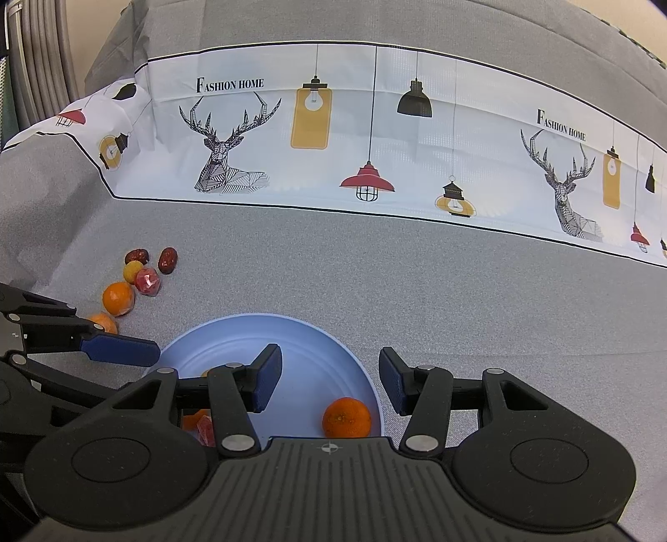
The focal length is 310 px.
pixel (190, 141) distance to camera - 49.5 centimetres
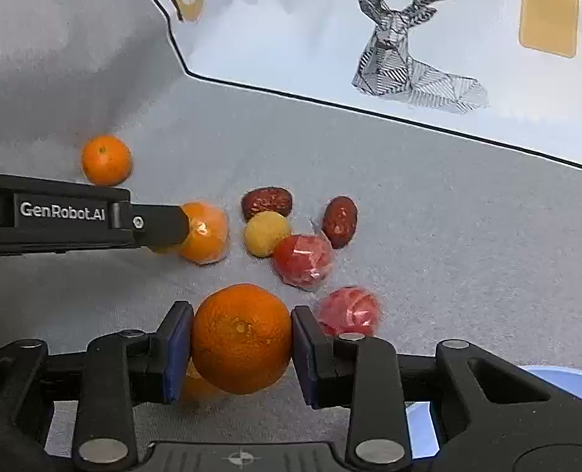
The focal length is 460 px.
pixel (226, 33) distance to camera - 44.8 centimetres
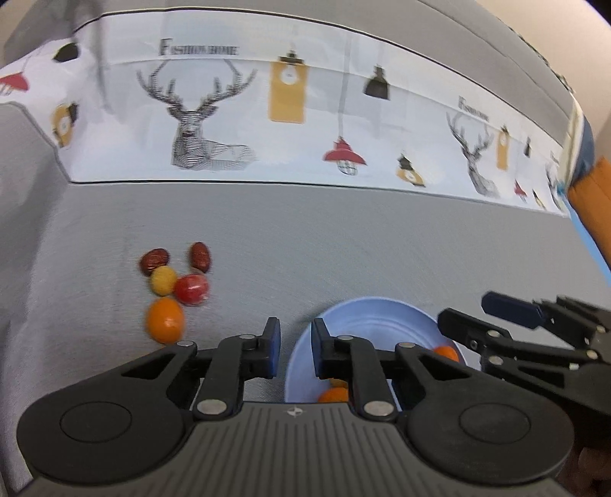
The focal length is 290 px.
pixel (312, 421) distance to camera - 5.7 centimetres
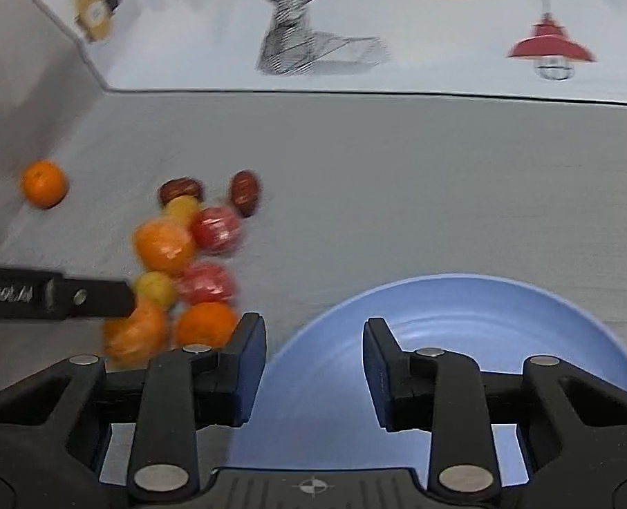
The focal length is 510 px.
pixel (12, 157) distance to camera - 37.1 centimetres
